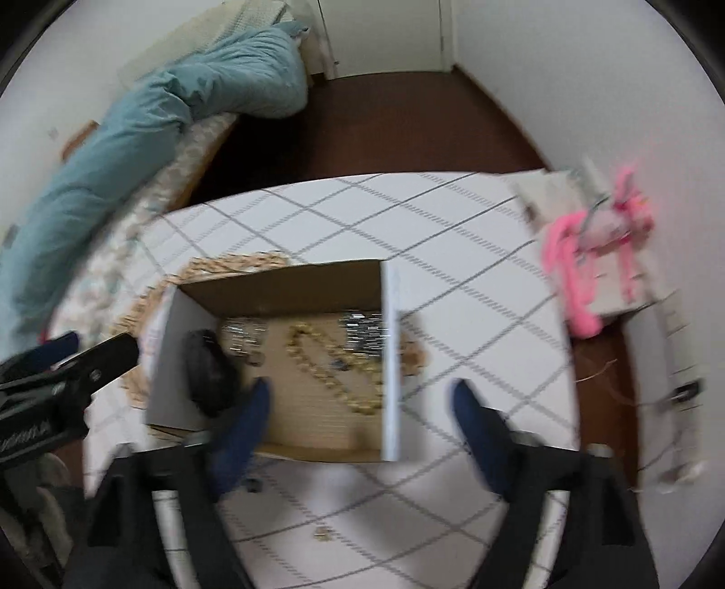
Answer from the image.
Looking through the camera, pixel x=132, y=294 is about 30.6 cm away.
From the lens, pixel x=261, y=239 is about 29.9 cm away.
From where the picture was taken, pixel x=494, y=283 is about 23.6 cm away.
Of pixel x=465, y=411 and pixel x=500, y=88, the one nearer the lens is pixel x=465, y=411.
